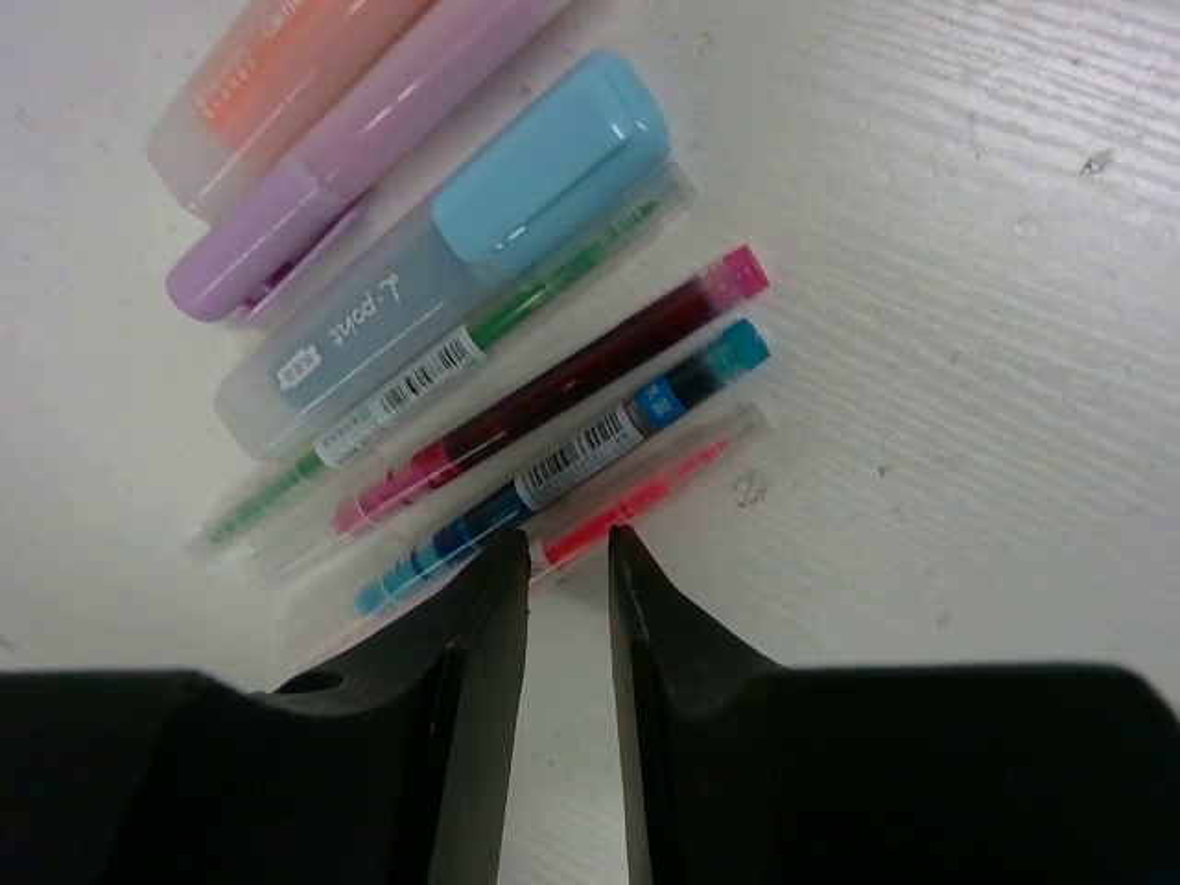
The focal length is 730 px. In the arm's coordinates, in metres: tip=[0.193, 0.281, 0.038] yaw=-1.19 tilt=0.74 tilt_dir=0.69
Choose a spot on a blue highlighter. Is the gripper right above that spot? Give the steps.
Blue highlighter: at (461, 238)
Where the gripper would land: (579, 531)
Offset right in the picture ~ -0.018 m
Offset up in the picture ~ 0.060 m
Picture right, in the arm's axes = (cos(yaw), sin(yaw)) = (cos(-1.19), sin(-1.19)) = (0.372, -0.928)
Picture up, in the arm's axes = (-sin(yaw), cos(yaw)) = (0.928, 0.372)
Move = offset right * picture right + offset up * picture up = -0.018 * (0.372, -0.928) + 0.060 * (0.928, 0.372) = (0.049, 0.039) m
Goal = tip + move = (0.193, 0.281) + (0.049, 0.039) = (0.242, 0.320) m
Length of the move = sqrt(0.049**2 + 0.039**2) = 0.063 m
Lined up (within 0.02 m)? 0.063 >= 0.02, so no
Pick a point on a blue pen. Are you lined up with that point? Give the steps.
Blue pen: at (572, 452)
Where the gripper would land: (579, 531)
Offset right in the picture ~ -0.001 m
Offset up in the picture ~ 0.017 m
Picture right, in the arm's axes = (cos(yaw), sin(yaw)) = (cos(-1.19), sin(-1.19)) = (0.372, -0.928)
Picture up, in the arm's axes = (-sin(yaw), cos(yaw)) = (0.928, 0.372)
Move = offset right * picture right + offset up * picture up = -0.001 * (0.372, -0.928) + 0.017 * (0.928, 0.372) = (0.015, 0.007) m
Goal = tip + move = (0.193, 0.281) + (0.015, 0.007) = (0.208, 0.288) m
Length of the move = sqrt(0.015**2 + 0.007**2) = 0.017 m
Lined up (within 0.02 m)? 0.017 < 0.02, so yes
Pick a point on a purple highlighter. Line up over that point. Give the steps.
Purple highlighter: at (353, 176)
Where the gripper would land: (579, 531)
Offset right in the picture ~ -0.040 m
Offset up in the picture ~ 0.072 m
Picture right, in the arm's axes = (cos(yaw), sin(yaw)) = (cos(-1.19), sin(-1.19)) = (0.372, -0.928)
Picture up, in the arm's axes = (-sin(yaw), cos(yaw)) = (0.928, 0.372)
Move = offset right * picture right + offset up * picture up = -0.040 * (0.372, -0.928) + 0.072 * (0.928, 0.372) = (0.052, 0.064) m
Goal = tip + move = (0.193, 0.281) + (0.052, 0.064) = (0.245, 0.345) m
Length of the move = sqrt(0.052**2 + 0.064**2) = 0.082 m
Already lined up (within 0.02 m)? 0.082 >= 0.02, so no
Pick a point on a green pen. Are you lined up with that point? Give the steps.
Green pen: at (517, 316)
Where the gripper would land: (579, 531)
Offset right in the picture ~ -0.011 m
Offset up in the picture ~ 0.045 m
Picture right, in the arm's axes = (cos(yaw), sin(yaw)) = (cos(-1.19), sin(-1.19)) = (0.372, -0.928)
Picture up, in the arm's axes = (-sin(yaw), cos(yaw)) = (0.928, 0.372)
Move = offset right * picture right + offset up * picture up = -0.011 * (0.372, -0.928) + 0.045 * (0.928, 0.372) = (0.038, 0.027) m
Goal = tip + move = (0.193, 0.281) + (0.038, 0.027) = (0.231, 0.308) m
Length of the move = sqrt(0.038**2 + 0.027**2) = 0.047 m
Lined up (within 0.02 m)? 0.047 >= 0.02, so no
